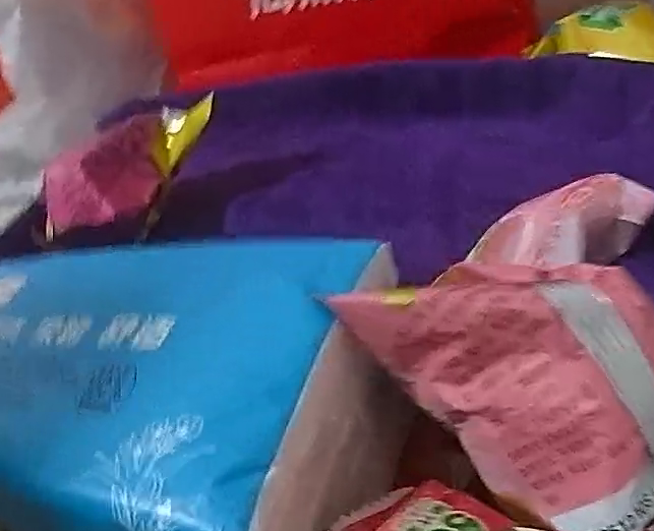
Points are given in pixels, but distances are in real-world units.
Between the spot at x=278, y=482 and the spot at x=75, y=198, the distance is 19 cm.
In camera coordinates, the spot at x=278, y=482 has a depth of 11 cm.
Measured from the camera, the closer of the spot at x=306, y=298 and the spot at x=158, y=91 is the spot at x=306, y=298.
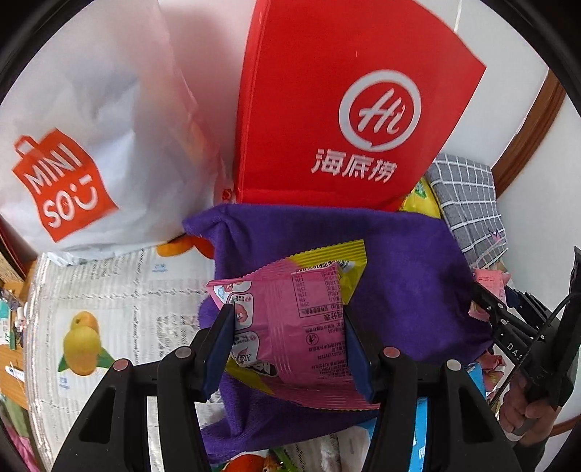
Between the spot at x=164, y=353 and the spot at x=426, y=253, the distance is 34 cm.
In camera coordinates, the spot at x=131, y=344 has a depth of 15 cm.
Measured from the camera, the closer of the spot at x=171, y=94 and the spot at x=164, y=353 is the spot at x=171, y=94.
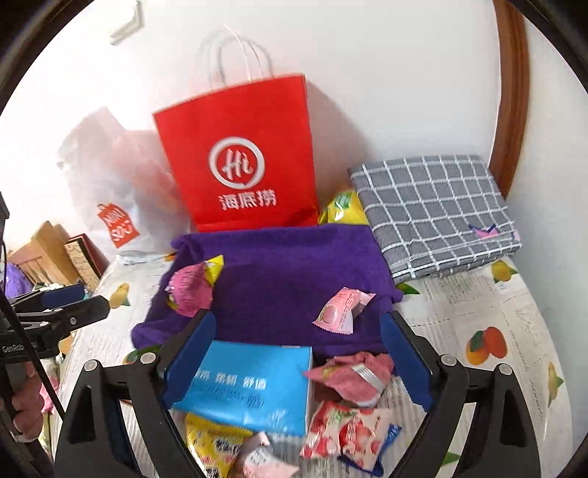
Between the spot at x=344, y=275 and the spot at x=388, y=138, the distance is 28 cm.
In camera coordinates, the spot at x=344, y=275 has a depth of 32 cm.
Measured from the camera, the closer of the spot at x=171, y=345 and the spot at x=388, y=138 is the spot at x=171, y=345.
